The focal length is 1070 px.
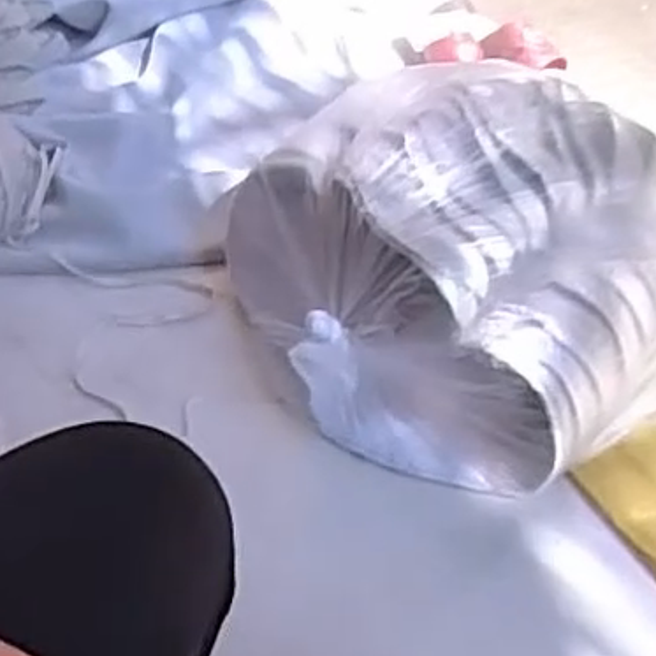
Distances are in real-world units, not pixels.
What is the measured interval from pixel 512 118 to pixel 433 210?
0.147 meters

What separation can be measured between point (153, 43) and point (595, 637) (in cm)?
98.3

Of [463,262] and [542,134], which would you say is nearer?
[463,262]

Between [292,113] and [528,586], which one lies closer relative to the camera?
[528,586]

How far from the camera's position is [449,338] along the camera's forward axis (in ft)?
2.971

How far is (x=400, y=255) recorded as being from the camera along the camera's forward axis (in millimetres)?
913

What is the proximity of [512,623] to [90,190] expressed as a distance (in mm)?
622

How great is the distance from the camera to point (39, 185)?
1.186 m

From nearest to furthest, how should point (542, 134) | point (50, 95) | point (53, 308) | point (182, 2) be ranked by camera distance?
1. point (542, 134)
2. point (53, 308)
3. point (50, 95)
4. point (182, 2)

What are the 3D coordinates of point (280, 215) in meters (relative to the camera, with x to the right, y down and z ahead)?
(-0.047, -0.112, 1.056)

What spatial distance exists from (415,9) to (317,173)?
658mm

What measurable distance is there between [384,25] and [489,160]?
711 mm

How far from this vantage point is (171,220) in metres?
1.169

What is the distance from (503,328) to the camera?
914 mm

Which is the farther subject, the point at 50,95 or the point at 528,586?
the point at 50,95

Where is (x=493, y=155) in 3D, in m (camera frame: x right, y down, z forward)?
(0.148, -0.155, 0.960)

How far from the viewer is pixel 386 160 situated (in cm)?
98.7

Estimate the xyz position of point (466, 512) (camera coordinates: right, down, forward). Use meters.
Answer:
(0.116, 0.154, 0.948)

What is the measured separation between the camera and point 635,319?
95.5 cm

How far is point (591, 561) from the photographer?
91.1 cm

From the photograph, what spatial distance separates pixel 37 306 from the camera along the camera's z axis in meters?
1.130

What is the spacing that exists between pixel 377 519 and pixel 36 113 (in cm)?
71.0

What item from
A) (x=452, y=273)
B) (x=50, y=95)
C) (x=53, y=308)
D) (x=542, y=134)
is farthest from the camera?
(x=50, y=95)
